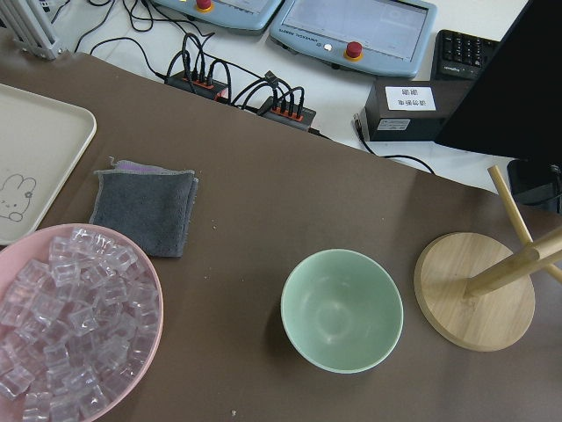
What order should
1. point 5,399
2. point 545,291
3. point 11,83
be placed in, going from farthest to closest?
point 11,83 → point 545,291 → point 5,399

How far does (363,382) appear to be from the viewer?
466mm

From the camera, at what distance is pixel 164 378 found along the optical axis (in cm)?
45.9

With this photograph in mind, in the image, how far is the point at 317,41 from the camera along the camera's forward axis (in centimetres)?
78.1

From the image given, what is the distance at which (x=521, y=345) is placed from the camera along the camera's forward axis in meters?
0.49

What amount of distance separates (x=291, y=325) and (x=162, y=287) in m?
0.17

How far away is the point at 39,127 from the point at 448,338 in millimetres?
623

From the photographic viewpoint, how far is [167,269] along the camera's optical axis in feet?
1.68

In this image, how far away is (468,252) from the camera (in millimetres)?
526

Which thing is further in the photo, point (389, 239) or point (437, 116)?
point (437, 116)

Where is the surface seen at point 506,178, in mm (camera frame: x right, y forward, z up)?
(393, 711, 55)

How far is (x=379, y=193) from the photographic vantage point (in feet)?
1.87

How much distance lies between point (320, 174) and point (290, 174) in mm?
43

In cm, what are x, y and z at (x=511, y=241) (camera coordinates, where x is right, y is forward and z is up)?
(31.0, 54.7, -4.3)

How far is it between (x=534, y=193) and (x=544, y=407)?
327 mm

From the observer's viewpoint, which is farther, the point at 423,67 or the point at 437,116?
the point at 423,67

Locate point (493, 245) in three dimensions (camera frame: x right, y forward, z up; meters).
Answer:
(0.277, 0.531, -0.047)

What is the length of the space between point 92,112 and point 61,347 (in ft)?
1.12

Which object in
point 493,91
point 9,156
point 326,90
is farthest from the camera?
point 326,90

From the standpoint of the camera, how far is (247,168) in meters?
0.58

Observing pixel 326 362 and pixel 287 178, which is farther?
pixel 287 178

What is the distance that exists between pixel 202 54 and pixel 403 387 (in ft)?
1.98

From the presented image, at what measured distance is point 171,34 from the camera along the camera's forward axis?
2.681ft
